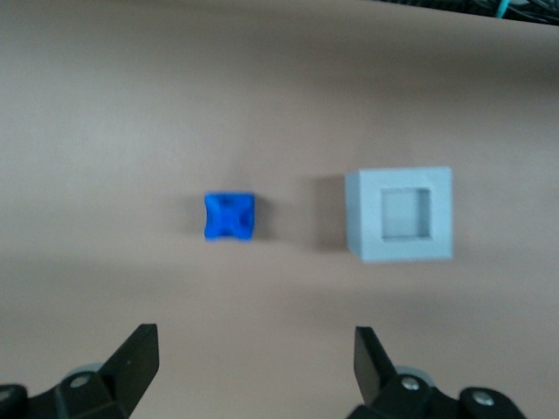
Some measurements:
[request] For the log: distance between the spot at x=18, y=105 and the spot at x=145, y=182? Give it in cm. Format: JSON
[reply] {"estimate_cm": 17.1}
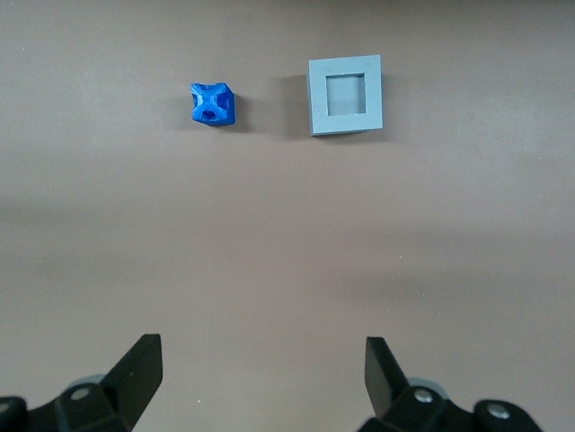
[request] For the log: distance between the spot at x=298, y=262 and the spot at x=302, y=378? Give it in cm. Format: JSON
[reply] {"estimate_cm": 20.7}
